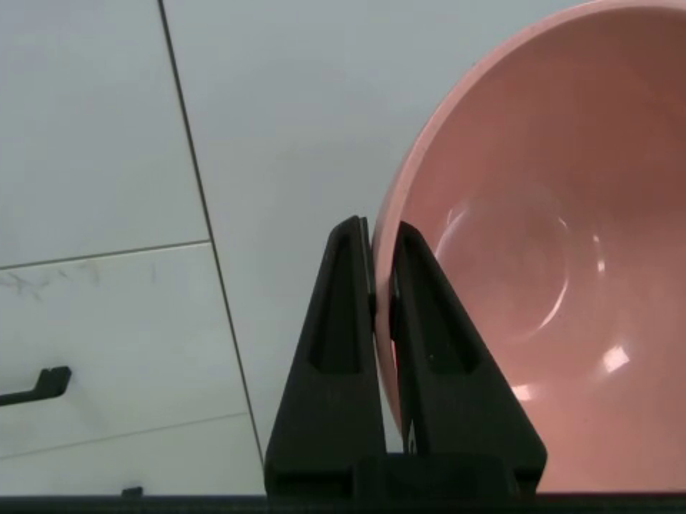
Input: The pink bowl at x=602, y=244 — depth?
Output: Roughly 16.6 centimetres
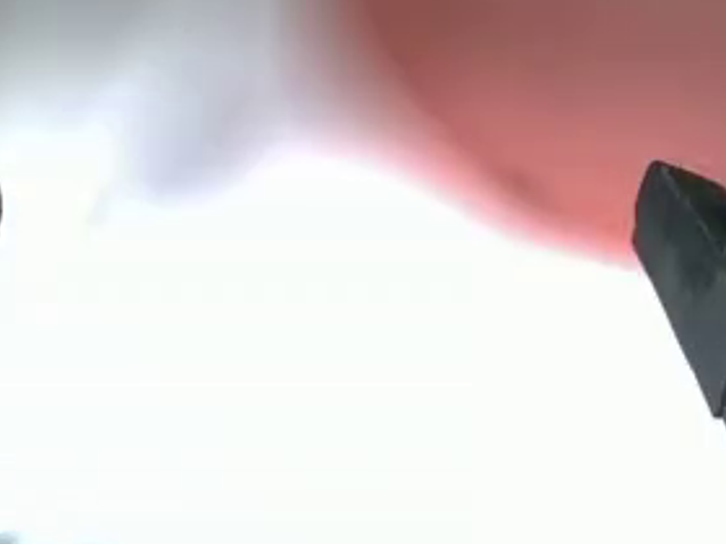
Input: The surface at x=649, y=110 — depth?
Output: Roughly 20.0 centimetres
